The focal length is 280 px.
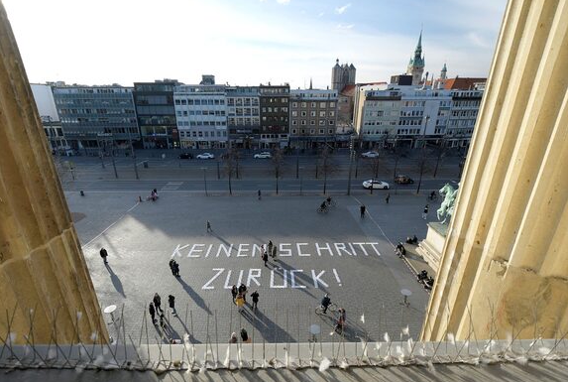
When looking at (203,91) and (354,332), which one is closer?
(354,332)

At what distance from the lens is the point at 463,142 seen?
62561 millimetres

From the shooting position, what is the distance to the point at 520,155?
4.17 meters

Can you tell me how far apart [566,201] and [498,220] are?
82cm

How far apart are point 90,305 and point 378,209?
83.1 ft

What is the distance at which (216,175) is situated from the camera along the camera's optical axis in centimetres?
3975

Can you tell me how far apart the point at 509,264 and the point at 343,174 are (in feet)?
120

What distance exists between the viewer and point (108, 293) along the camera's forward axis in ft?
48.5

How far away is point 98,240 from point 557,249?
2429cm

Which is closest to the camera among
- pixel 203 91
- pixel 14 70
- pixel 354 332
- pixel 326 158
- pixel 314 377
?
pixel 314 377

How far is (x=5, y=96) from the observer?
11.1 feet

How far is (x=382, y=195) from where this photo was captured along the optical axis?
1237 inches

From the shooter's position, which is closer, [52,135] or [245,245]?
[245,245]

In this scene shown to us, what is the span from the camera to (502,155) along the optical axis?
4490 mm

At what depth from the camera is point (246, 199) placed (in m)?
29.7

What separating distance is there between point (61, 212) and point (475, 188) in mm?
6948

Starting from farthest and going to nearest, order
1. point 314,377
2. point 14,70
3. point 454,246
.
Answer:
point 454,246 > point 14,70 > point 314,377

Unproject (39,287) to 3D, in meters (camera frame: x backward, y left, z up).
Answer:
(-3.81, 3.32, -1.30)

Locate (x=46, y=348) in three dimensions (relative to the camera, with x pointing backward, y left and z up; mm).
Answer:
(-2322, 1967, -1302)

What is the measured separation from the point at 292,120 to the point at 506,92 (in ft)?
189

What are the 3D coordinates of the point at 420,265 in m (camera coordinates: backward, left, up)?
(-17.85, -8.51, -4.62)

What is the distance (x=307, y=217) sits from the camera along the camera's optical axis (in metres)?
24.9

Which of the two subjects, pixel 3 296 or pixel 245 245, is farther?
pixel 245 245
